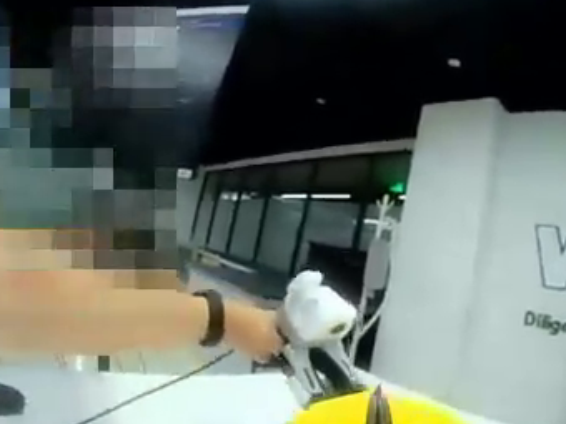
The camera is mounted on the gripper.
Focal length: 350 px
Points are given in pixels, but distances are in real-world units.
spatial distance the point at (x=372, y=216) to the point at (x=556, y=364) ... 2.46 meters
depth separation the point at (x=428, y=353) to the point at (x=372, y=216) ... 1.53 meters
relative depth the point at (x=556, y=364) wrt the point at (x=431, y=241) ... -0.78 meters
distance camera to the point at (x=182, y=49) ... 0.63 meters
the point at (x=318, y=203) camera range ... 4.43 meters
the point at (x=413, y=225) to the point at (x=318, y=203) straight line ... 1.94 meters
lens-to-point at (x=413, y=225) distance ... 2.58 meters
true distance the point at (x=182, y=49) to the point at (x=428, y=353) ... 2.41 meters
